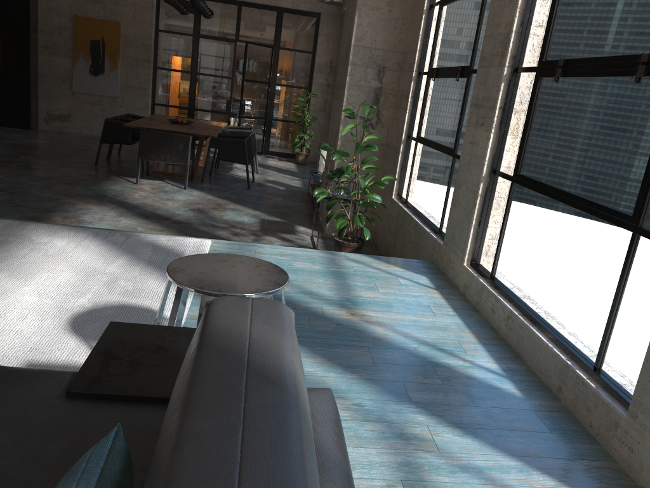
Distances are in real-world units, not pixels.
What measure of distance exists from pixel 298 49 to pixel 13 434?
11.9 m

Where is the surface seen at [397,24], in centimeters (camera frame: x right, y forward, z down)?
(77, 598, -233)

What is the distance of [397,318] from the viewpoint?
10.4 ft

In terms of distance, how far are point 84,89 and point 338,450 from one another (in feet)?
39.8

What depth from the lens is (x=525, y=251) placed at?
308cm

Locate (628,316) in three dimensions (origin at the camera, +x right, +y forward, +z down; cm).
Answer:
(119, 221, 28)

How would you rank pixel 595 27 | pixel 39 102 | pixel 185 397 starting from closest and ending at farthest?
pixel 185 397, pixel 595 27, pixel 39 102

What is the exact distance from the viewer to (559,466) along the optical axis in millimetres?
2011

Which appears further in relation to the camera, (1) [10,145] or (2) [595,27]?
(1) [10,145]

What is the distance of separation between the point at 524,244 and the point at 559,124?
66 centimetres

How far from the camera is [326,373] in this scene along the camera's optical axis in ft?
7.99

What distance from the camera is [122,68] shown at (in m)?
11.7

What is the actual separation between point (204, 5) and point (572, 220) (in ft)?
23.5

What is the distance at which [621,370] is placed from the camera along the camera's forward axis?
2219mm

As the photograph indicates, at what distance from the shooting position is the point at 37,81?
38.0 ft

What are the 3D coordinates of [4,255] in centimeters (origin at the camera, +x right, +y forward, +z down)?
(-185, 325, 7)

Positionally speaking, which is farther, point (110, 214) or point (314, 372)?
point (110, 214)

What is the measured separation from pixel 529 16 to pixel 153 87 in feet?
33.5

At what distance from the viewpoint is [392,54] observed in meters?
6.07

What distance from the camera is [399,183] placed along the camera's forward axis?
5850 millimetres

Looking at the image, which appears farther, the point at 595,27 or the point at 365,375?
the point at 595,27

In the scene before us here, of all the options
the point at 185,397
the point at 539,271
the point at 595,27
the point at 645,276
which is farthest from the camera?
the point at 539,271

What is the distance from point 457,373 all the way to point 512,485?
2.49ft
